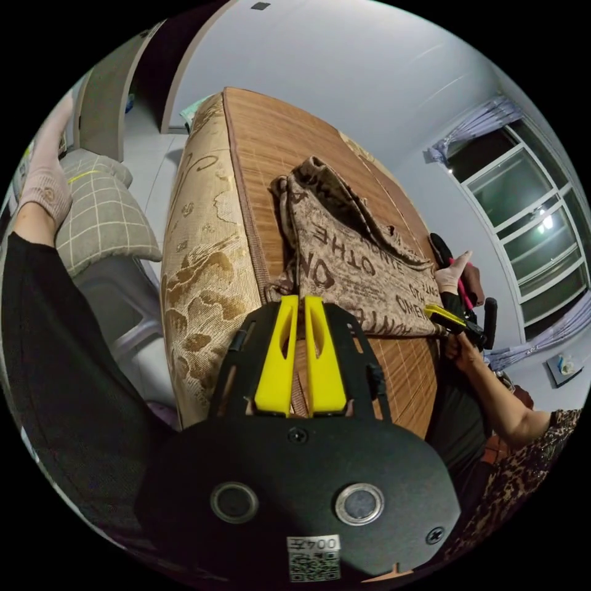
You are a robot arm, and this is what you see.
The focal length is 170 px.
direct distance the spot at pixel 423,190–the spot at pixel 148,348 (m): 3.71
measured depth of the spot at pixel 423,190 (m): 2.04
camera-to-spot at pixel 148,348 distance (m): 0.61
